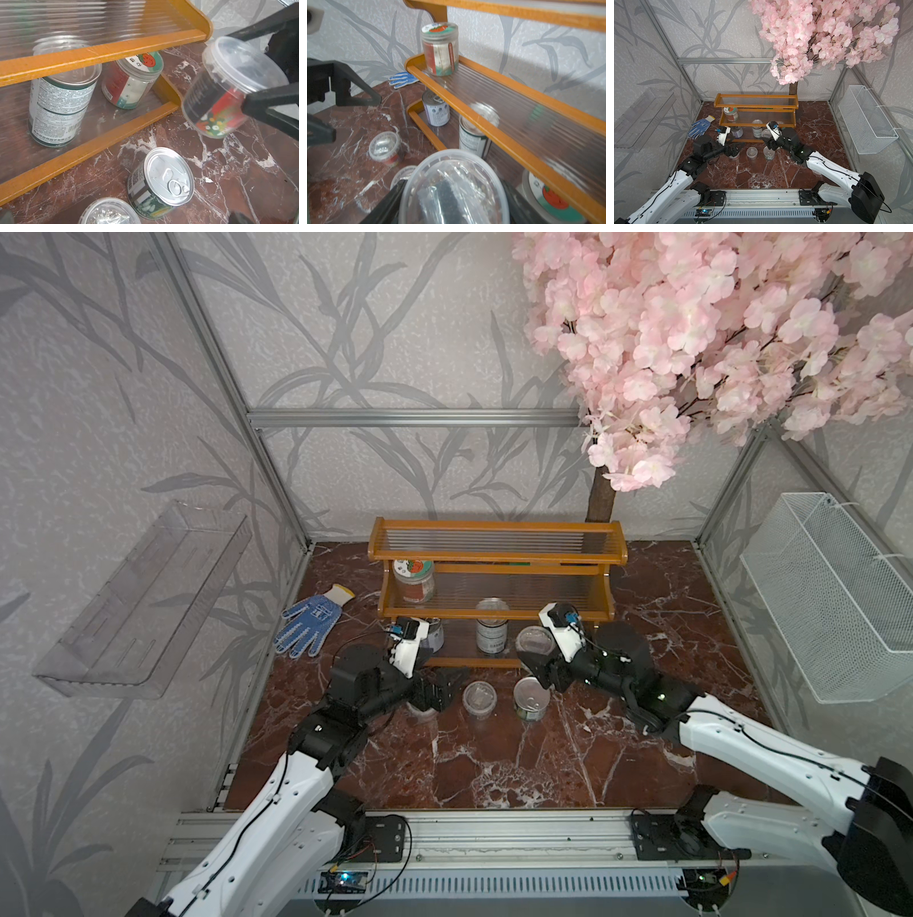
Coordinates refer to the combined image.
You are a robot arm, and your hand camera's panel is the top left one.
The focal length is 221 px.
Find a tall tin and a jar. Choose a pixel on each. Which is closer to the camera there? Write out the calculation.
Tall tin: at (61, 106), depth ≈ 24.5 cm
Jar: at (132, 81), depth ≈ 35.0 cm
Depths: 24.5 < 35.0
Answer: tall tin
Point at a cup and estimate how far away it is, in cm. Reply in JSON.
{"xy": [224, 96], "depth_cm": 17.1}
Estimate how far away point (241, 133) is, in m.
0.511
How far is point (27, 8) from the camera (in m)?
0.243
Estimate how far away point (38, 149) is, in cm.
30.9
